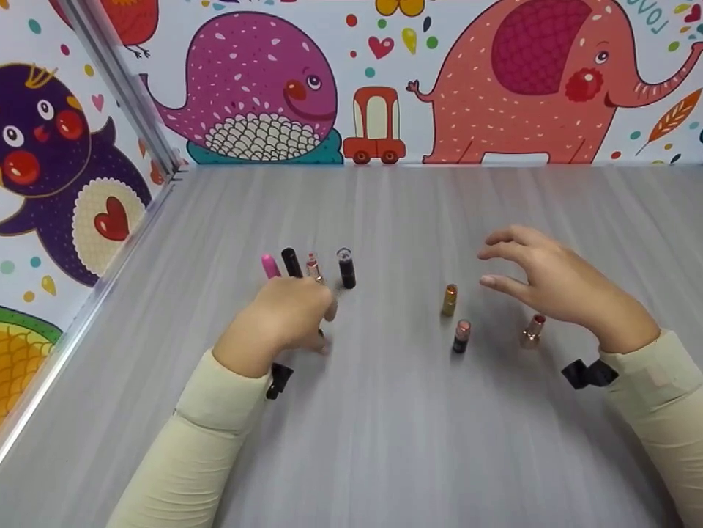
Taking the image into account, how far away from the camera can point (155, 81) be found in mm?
782

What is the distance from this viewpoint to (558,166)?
765mm

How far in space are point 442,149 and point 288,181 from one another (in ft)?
1.100

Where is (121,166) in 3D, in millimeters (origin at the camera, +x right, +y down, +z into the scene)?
(-450, -192, 798)

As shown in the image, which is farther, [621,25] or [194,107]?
[194,107]

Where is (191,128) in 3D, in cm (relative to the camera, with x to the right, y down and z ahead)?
(-34.1, -29.0, 85.4)

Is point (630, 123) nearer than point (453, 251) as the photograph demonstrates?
No

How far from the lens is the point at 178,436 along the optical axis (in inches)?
14.42

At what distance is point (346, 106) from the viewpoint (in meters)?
0.765

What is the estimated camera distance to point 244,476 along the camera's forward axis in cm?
46.3

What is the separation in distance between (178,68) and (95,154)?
21.9 cm

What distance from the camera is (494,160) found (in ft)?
2.654

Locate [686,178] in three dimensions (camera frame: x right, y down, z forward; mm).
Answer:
(669, -170, 698)

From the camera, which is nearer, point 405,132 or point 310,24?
point 310,24

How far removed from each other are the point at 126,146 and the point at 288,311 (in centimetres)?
63.5

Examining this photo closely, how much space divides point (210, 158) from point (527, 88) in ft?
2.278

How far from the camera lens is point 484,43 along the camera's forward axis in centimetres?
64.0

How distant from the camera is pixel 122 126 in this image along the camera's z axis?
797mm

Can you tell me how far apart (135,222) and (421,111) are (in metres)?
0.634

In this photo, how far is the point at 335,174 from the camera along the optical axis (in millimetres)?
808

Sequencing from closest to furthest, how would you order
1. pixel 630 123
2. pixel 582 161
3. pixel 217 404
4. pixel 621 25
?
1. pixel 217 404
2. pixel 621 25
3. pixel 630 123
4. pixel 582 161

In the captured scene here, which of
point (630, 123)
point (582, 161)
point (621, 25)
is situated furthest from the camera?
point (582, 161)

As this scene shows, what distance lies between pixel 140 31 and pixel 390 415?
76.8 cm
